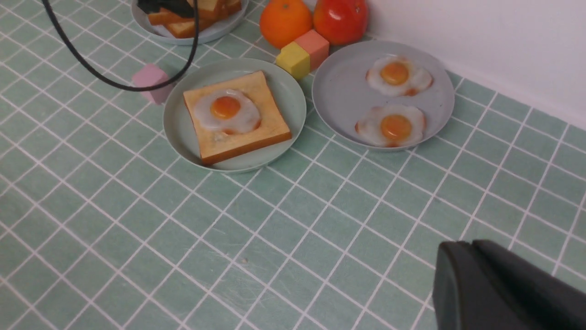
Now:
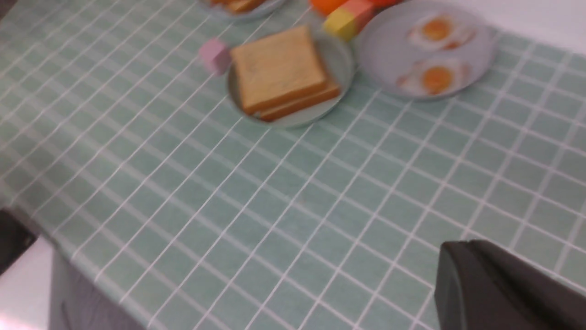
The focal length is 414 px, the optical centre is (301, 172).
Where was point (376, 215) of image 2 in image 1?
[327, 282]
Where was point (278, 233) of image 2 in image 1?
[215, 299]
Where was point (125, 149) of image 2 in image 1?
[39, 187]
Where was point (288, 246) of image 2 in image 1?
[225, 316]
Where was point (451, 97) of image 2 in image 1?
[412, 149]
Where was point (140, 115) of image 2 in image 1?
[60, 146]
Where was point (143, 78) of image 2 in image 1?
[68, 101]
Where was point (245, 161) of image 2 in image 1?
[182, 208]
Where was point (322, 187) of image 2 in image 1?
[269, 245]
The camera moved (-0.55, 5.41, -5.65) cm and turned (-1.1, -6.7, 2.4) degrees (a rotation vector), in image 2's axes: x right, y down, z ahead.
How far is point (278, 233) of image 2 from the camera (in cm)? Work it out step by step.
In image 1: (215, 299)
Lens distortion: small
Corrected for the turn = (215, 299) rotated by (1.1, 6.7, -2.4) degrees = (270, 291)
Shift in y = 291 - 233 = 58 px
Pixels from centre = 291 - 172 = 119 px
Depth = (focal length · move down - pixels from centre · move ahead) / shift = (414 · 5.41 - 119 · (-5.65)) / 58 = (2239.74 - (-672.35)) / 58 = 2912.09 / 58 = 50.2 cm
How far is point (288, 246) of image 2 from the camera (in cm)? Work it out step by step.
In image 1: (225, 316)
Lens distortion: small
Corrected for the turn = (225, 316) rotated by (1.1, 6.7, -2.4) degrees = (280, 307)
Shift in y = 307 - 246 = 61 px
Pixels from centre = 307 - 172 = 135 px
Depth = (focal length · move down - pixels from centre · move ahead) / shift = (414 · 5.41 - 135 · (-5.65)) / 61 = (2239.74 - (-762.75)) / 61 = 3002.49 / 61 = 49.2 cm
